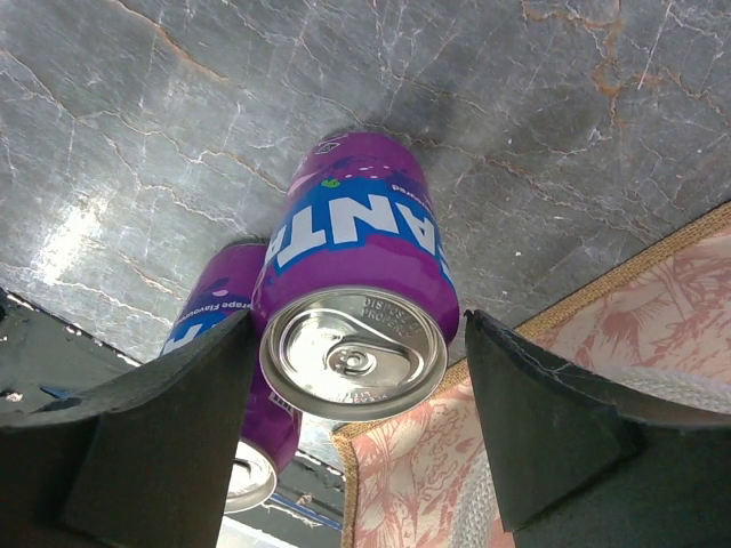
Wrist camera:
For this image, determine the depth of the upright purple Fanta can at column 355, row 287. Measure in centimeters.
About 11.5 cm.
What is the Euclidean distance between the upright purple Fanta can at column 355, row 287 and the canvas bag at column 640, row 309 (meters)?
About 0.179 m.
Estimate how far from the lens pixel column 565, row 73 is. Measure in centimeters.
About 19.0 cm.
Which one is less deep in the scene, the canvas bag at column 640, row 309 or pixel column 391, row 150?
Pixel column 391, row 150.
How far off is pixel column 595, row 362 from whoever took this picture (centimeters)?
About 21.6 cm.
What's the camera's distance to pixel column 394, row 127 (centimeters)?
About 20.3 cm.
